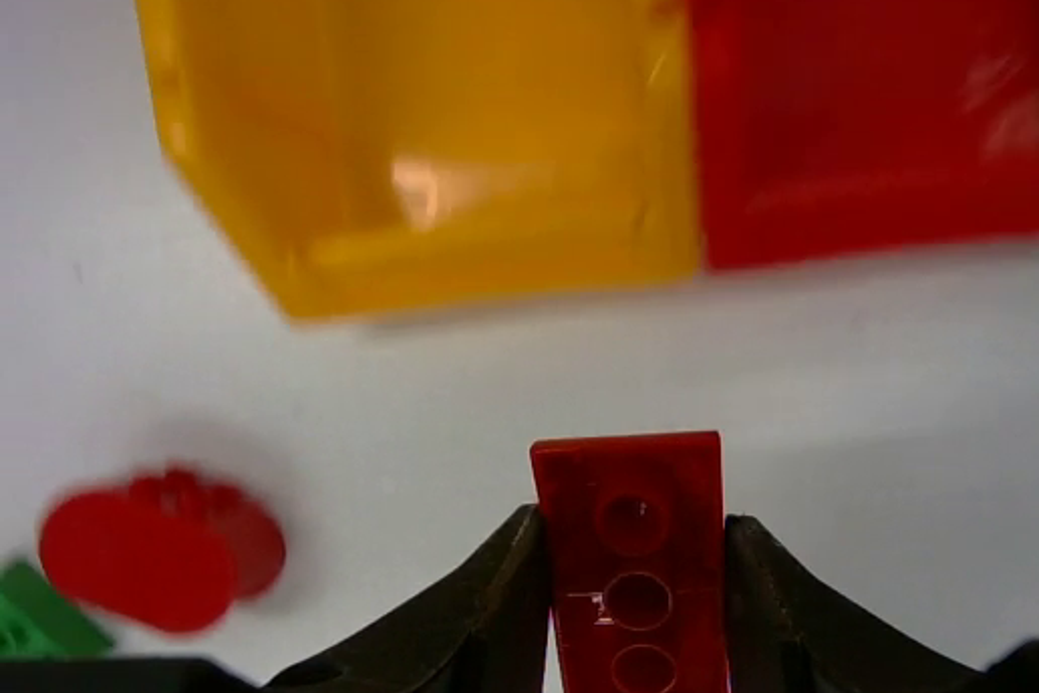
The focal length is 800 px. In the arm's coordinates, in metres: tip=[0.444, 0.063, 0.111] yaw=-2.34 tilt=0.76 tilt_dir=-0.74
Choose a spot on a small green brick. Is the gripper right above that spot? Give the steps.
Small green brick: pixel (43, 623)
Spot straight below the gripper: (637, 528)
Gap right in the image ≈ -0.198 m
Gap up in the image ≈ -0.054 m
Image right, in the arm's axes = (cos(yaw), sin(yaw)) = (cos(-2.34), sin(-2.34)) = (-0.696, -0.718)
Image up, in the arm's axes = (-sin(yaw), cos(yaw)) = (0.718, -0.696)
Move = gap right · image right + gap up · image up = -0.198 · (-0.696, -0.718) + (-0.054) · (0.718, -0.696) = (0.099, 0.180) m
Goal = tip + move = (0.444, 0.063) + (0.099, 0.180) = (0.543, 0.243) m
Distance to move = √(0.099² + 0.180²) = 0.205 m
Lined up (within 0.02 m)? 0.205 ≥ 0.02, so no
